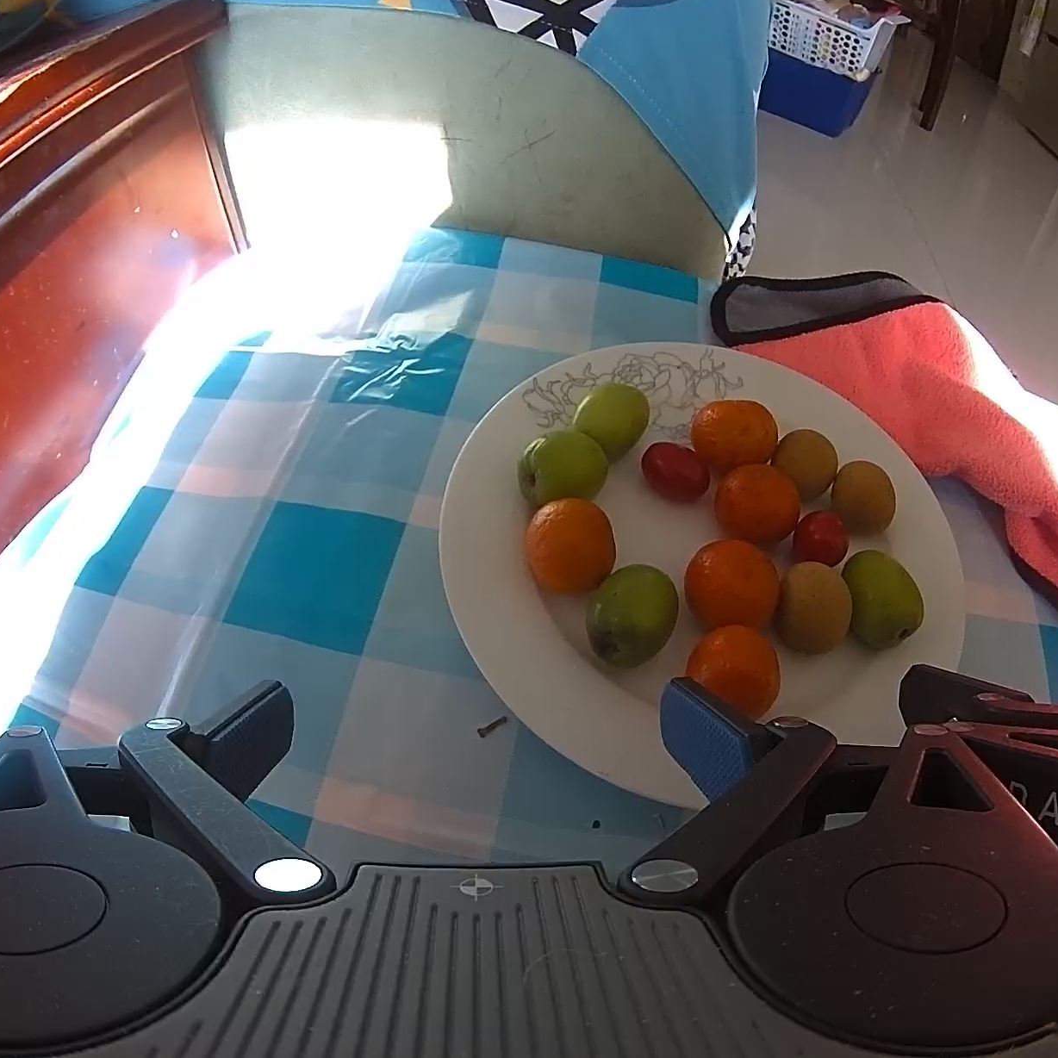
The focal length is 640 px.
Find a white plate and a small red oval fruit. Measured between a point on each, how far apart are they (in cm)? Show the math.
White plate: at (527, 644), depth ≈ 20.3 cm
Small red oval fruit: at (675, 472), depth ≈ 23.2 cm
Offset across the image ≈ 8.2 cm
Depth offset = 23.2 - 20.3 = 2.9 cm
Distance = √(offset across the image² + depth offset²) = √(8.2² + 2.9²) = 8.7 cm
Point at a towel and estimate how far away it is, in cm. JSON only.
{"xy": [896, 351], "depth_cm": 27.0}
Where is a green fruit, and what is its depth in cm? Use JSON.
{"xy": [886, 600], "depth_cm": 18.5}
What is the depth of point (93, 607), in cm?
23.0
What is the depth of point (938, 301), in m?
0.264
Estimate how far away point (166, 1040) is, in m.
0.035
